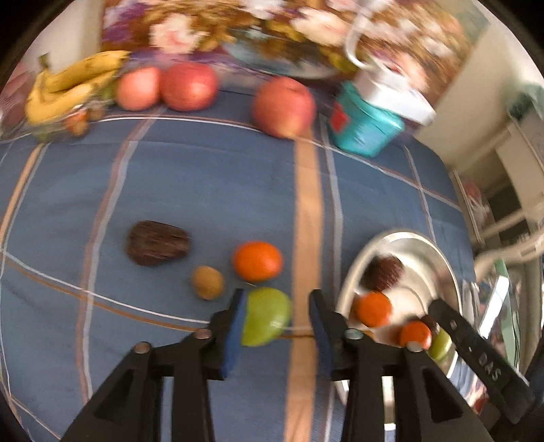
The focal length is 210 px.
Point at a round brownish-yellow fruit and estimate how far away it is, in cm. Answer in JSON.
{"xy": [208, 281], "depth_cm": 14.9}
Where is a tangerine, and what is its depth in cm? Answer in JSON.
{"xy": [257, 261], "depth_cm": 15.3}
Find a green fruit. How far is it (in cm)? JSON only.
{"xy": [269, 306], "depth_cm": 14.2}
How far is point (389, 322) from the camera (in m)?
0.197
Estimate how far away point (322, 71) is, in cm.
22.3
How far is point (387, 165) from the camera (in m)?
0.288
